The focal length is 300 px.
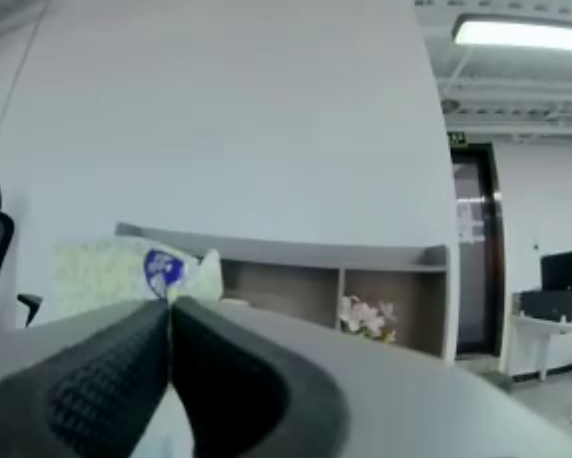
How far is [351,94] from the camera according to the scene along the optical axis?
3.028ft

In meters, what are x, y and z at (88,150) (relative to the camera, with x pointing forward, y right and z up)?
(0.928, -0.722, 0.273)

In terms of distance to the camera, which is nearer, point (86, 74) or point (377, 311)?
point (377, 311)

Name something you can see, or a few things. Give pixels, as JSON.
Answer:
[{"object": "pack", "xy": [110, 273]}]

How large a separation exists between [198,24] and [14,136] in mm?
1015

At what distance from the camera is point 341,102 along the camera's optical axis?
921mm

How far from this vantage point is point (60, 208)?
0.903 m

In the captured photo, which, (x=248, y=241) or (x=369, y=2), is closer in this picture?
(x=248, y=241)

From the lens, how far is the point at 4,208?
908mm

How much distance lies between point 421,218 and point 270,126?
1.663 feet

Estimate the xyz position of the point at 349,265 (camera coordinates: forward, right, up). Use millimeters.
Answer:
(751, 147, -85)

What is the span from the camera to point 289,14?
3.180 feet

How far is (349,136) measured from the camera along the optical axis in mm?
906

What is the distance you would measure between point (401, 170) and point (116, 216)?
891 mm

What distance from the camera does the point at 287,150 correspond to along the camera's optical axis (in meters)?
0.907

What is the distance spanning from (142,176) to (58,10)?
1283mm

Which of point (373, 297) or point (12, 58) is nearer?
point (373, 297)

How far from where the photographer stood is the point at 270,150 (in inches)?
35.72
